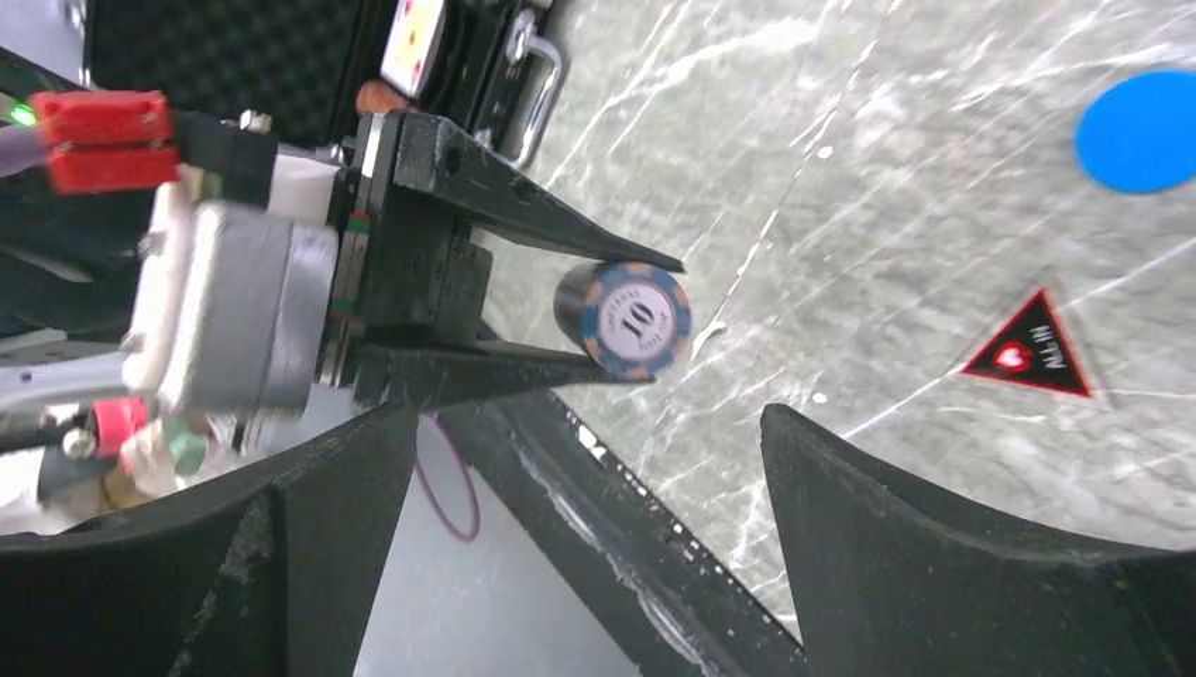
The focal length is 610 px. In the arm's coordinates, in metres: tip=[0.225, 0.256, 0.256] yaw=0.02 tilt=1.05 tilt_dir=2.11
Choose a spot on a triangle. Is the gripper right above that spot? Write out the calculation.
Triangle: at (1027, 358)
Spot straight below the gripper: (897, 362)
Gap right in the picture ≈ 0.060 m
Gap up in the picture ≈ 0.004 m
Picture right, in the arm's axes = (cos(yaw), sin(yaw)) = (cos(0.02), sin(0.02)) = (1.000, 0.020)
Picture up, in the arm's axes = (-sin(yaw), cos(yaw)) = (-0.020, 1.000)
Move = gap right × picture right + gap up × picture up = 0.060 × (1.000, 0.020) + 0.004 × (-0.020, 1.000) = (0.060, 0.005) m
Target = tip + move = (0.225, 0.256) + (0.060, 0.005) = (0.285, 0.261) m
Length of the move = √(0.060² + 0.005²) = 0.060 m
Lined up (within 0.02 m)? 0.060 ≥ 0.02, so no
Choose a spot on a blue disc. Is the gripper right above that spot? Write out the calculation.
Blue disc: at (1136, 134)
Spot straight below the gripper: (897, 362)
Gap right in the picture ≈ 0.098 m
Gap up in the picture ≈ 0.103 m
Picture right, in the arm's axes = (cos(yaw), sin(yaw)) = (cos(0.02), sin(0.02)) = (1.000, 0.020)
Picture up, in the arm's axes = (-sin(yaw), cos(yaw)) = (-0.020, 1.000)
Move = gap right × picture right + gap up × picture up = 0.098 × (1.000, 0.020) + 0.103 × (-0.020, 1.000) = (0.096, 0.105) m
Target = tip + move = (0.225, 0.256) + (0.096, 0.105) = (0.321, 0.361) m
Length of the move = √(0.096² + 0.105²) = 0.142 m
Lined up (within 0.02 m)? 0.142 ≥ 0.02, so no
